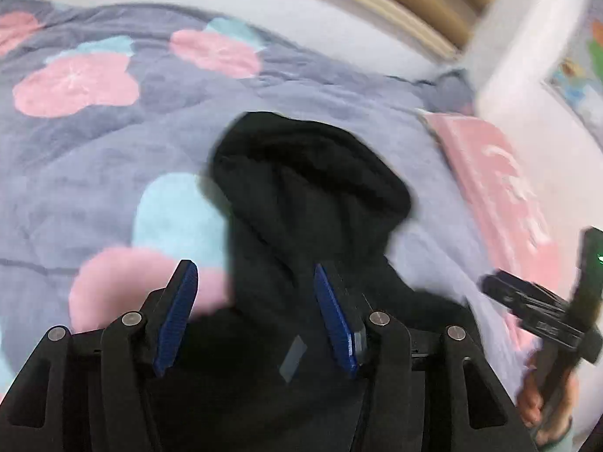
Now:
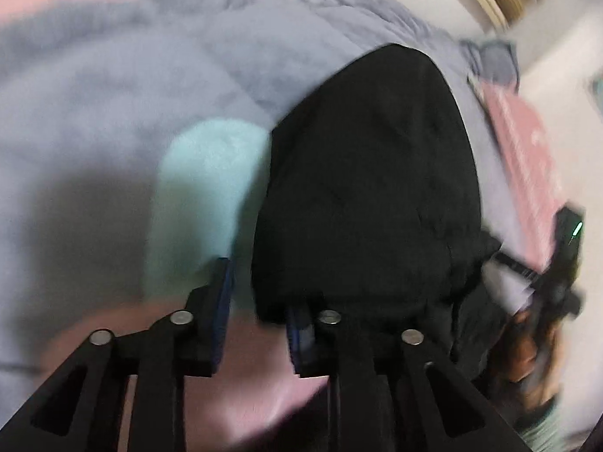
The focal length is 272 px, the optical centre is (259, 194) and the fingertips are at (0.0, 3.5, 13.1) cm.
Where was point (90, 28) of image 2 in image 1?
[110, 126]
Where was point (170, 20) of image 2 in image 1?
[152, 118]
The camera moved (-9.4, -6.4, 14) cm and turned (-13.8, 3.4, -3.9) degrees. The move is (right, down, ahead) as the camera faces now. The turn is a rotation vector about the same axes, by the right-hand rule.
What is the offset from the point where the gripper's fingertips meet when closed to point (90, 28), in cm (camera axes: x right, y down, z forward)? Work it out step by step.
In image 1: (110, 126)
Lens distortion: too large to triangulate
Estimated depth ≈ 14.0 cm
Right of the camera ≈ -12.2 cm
Down from the camera ≈ -12.0 cm
From the fingertips = (right, down, depth) - fingertips = (-12.2, -12.0, 14.0) - (0.0, 3.5, 13.1) = (-12.2, -15.5, 0.9) cm
If I closed now, would that point be between the fingertips? no
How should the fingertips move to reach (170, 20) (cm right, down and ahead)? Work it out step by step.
In image 1: (152, 118)
Lens distortion: large, but it has little effect on this depth
Without the rotation = (152, 118) rotated by (13.8, -3.4, 3.9) degrees = (128, 28)
Parallax in x = 128 - 170 = -42 px
Pixels from centre = 128 - 259 = -131 px
Depth = (focal length × move right - pixels from centre × move ahead) / parallax = (272 × (-9.4) - (-131) × 14) / (-42) = (-2556.8 - (-1834)) / (-42) = -722.8 / (-42) = 17.2 cm
Right of the camera ≈ -6.9 cm
Down from the camera ≈ -13.5 cm
From the fingertips = (right, down, depth) - fingertips = (-6.9, -13.5, 17.2) - (0.0, 3.5, 13.1) = (-6.9, -17.0, 4.1) cm
If I closed now, would that point be between the fingertips? no
